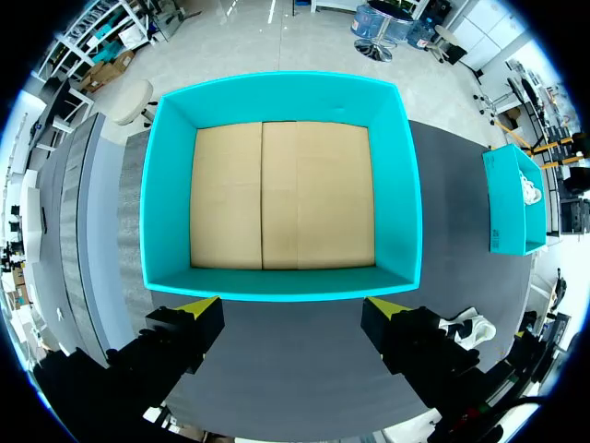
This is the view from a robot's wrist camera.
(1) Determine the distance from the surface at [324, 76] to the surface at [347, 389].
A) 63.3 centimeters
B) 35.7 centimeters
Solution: A) 63.3 centimeters
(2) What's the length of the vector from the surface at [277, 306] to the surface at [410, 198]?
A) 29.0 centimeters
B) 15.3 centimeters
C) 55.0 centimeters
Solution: A) 29.0 centimeters
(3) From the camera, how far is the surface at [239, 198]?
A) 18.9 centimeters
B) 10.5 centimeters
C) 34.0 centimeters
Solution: C) 34.0 centimeters
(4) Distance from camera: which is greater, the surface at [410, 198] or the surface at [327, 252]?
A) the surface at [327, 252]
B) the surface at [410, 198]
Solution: A) the surface at [327, 252]
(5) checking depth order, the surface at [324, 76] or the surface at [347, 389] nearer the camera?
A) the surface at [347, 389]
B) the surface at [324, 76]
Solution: B) the surface at [324, 76]
